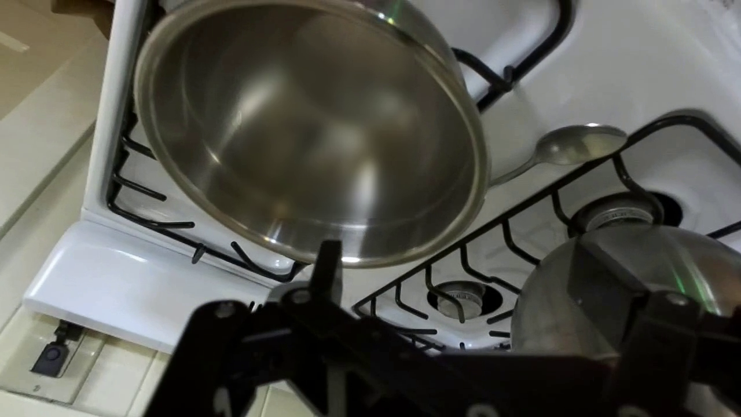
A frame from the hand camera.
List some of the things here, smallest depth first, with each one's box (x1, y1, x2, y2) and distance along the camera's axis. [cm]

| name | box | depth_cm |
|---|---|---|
| silver metal pot | [134, 0, 489, 268] | 26.2 |
| metal spoon | [490, 123, 628, 186] | 30.4 |

